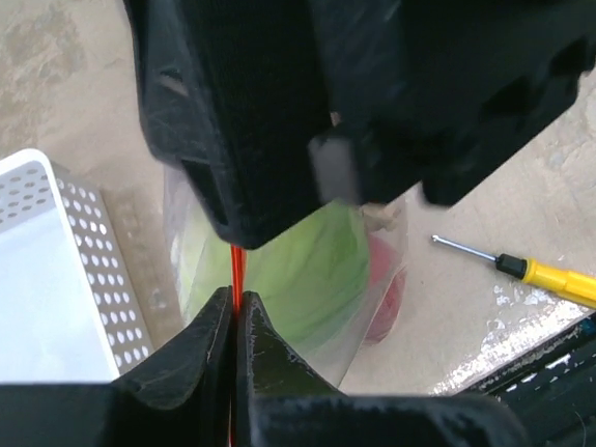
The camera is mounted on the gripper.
Give me the depth of point column 135, row 0. A rough figure will do. Approximately 9 centimetres.
Camera distance of point column 565, row 142? A rough figure will do. Approximately 35 centimetres.
how far is it point column 135, row 0 to point column 464, row 297
A rough figure will do. Approximately 32 centimetres.
